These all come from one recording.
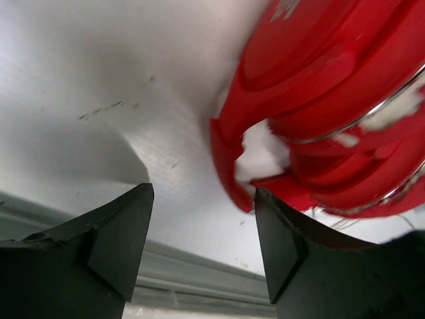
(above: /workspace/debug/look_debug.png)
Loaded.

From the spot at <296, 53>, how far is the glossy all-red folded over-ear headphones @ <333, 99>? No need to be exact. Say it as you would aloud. two centimetres
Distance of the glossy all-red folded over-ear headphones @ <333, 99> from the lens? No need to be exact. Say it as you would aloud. eight centimetres
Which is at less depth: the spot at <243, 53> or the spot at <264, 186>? the spot at <243, 53>
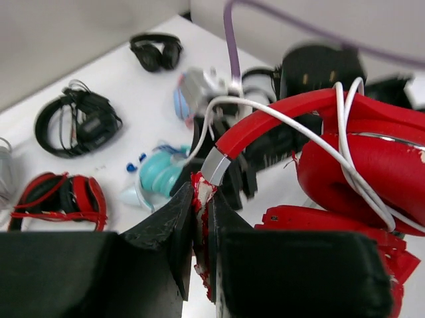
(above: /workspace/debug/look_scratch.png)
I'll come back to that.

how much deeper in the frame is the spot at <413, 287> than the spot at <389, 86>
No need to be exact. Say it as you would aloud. twenty centimetres
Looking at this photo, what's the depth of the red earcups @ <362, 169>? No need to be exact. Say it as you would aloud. twelve centimetres
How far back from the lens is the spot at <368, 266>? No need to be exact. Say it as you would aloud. three centimetres
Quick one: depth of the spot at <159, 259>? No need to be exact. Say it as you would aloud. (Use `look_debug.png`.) twenty-one centimetres
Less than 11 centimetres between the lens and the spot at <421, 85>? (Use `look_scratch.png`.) no
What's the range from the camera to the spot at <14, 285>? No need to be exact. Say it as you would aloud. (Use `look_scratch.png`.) three centimetres
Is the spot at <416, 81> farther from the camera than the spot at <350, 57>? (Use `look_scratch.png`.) yes
